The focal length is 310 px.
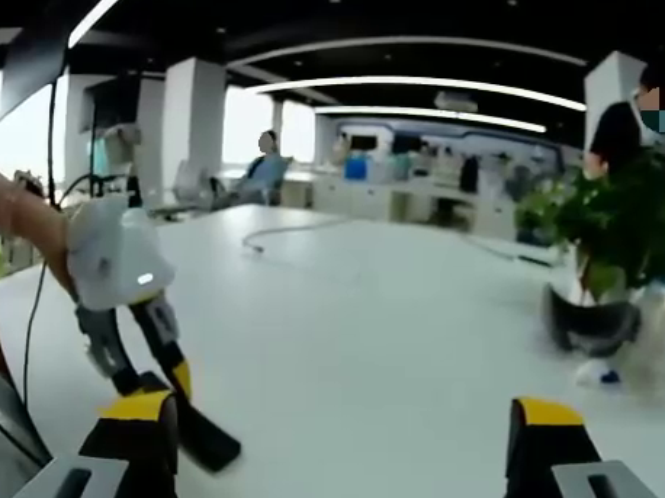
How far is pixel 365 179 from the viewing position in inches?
136.36

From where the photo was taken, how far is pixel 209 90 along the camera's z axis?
11.461 feet

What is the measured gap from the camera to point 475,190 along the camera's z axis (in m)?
3.024

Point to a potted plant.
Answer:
(622, 225)

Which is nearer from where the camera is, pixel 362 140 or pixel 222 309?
pixel 222 309

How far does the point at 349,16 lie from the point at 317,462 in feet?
11.264

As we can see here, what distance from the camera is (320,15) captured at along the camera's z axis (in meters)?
2.481

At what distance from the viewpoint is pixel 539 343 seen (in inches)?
14.81

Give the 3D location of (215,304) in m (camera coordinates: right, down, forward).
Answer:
(-0.191, 0.090, 0.472)

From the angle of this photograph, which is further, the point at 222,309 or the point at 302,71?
the point at 302,71

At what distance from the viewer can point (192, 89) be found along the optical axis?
3249 millimetres

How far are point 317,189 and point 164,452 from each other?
2.973m

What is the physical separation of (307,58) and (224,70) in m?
1.183

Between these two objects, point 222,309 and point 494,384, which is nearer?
point 494,384

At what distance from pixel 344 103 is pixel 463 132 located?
84.05 inches

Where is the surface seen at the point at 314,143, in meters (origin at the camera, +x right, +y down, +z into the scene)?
(-0.309, -1.777, 4.950)

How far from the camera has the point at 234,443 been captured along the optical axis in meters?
0.212

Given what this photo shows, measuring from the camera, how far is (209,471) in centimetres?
18.8
